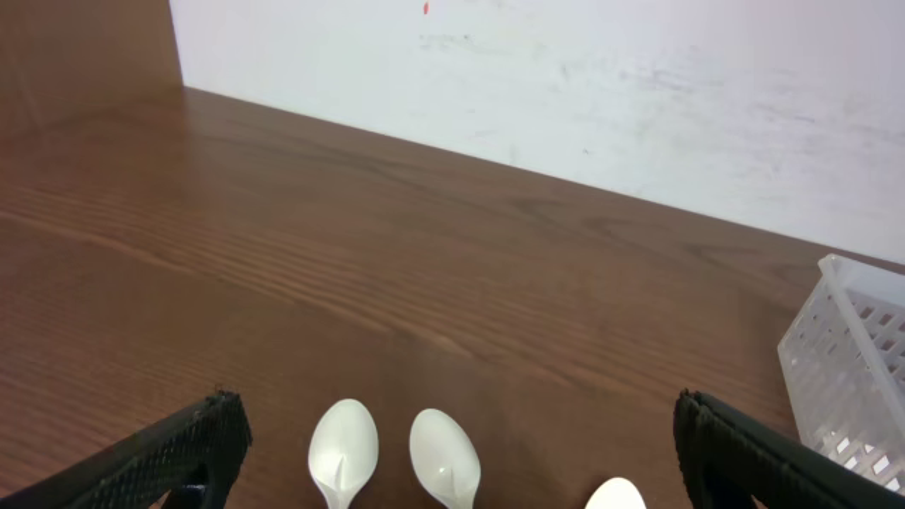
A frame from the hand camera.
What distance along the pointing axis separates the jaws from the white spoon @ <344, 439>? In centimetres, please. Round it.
Around 11 centimetres
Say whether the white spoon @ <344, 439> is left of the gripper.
Yes
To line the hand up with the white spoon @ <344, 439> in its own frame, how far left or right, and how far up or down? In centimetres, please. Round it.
6 centimetres to the left, then 13 centimetres down
